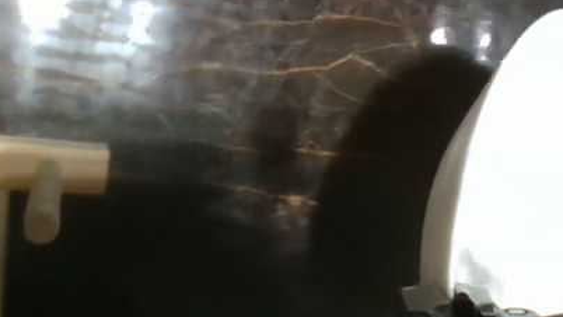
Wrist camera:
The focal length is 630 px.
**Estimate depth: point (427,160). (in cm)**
32.9

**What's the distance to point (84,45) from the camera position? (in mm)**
270

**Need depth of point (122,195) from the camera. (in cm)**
28.3

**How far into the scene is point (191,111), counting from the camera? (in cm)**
28.8

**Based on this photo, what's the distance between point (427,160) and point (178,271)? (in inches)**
5.4

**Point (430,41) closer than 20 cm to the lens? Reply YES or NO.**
NO.

